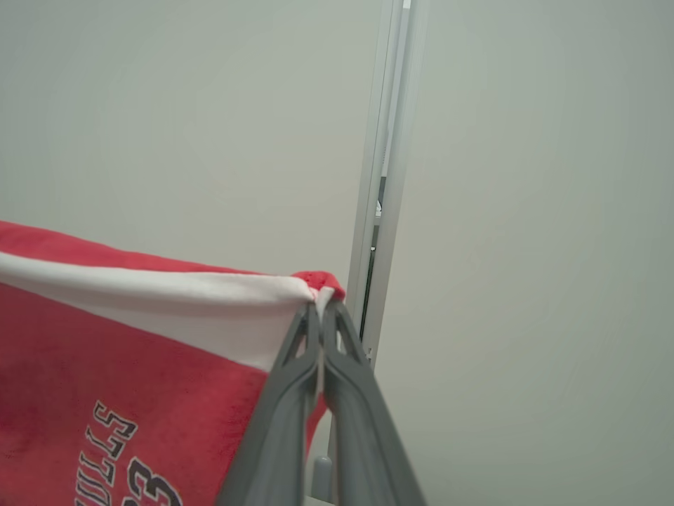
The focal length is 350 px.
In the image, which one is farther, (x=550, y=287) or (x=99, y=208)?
(x=99, y=208)

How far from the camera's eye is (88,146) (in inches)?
31.00

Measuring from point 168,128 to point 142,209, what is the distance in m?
0.186

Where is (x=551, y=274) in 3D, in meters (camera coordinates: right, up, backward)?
(0.370, -0.038, -0.615)

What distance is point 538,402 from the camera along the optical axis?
0.621m

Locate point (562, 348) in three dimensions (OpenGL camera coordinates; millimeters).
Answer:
(394, -167, -612)

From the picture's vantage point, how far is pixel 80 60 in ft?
2.570

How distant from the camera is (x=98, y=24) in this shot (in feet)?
2.534

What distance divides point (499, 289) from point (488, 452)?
0.315 m

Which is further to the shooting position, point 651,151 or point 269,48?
point 269,48

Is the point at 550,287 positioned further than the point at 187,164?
No

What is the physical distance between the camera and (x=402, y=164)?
66.9 centimetres

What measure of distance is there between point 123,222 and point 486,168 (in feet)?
2.543

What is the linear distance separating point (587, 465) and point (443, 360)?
1.027 feet

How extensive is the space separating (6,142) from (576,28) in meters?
1.271

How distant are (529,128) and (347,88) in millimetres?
328

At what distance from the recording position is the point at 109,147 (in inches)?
30.57

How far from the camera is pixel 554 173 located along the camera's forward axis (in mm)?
613

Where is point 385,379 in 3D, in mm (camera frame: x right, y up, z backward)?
(95, -253, -682)

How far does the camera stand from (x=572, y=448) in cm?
61.0

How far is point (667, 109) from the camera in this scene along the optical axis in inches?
22.69
